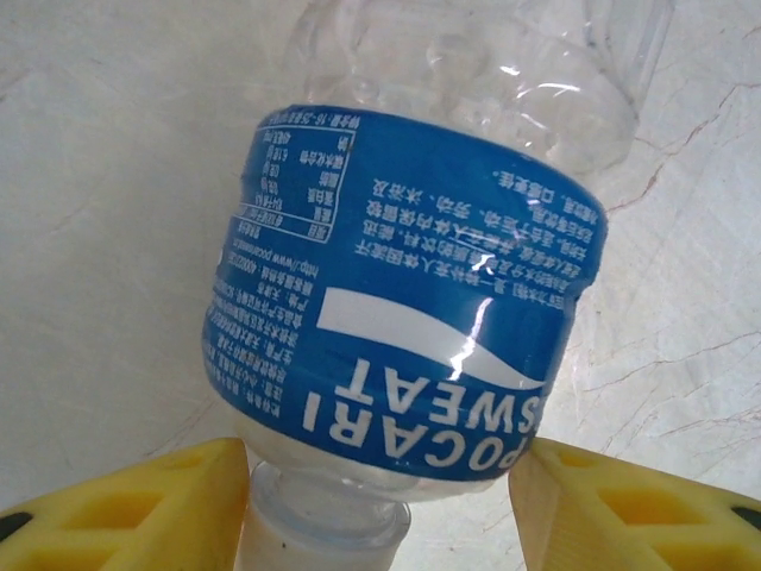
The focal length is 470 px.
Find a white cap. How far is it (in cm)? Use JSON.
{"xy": [278, 540], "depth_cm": 7.6}
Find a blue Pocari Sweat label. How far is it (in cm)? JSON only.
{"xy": [408, 262], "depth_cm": 5.9}
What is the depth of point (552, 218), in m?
0.062
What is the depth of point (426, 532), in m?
0.129
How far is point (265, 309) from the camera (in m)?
0.063
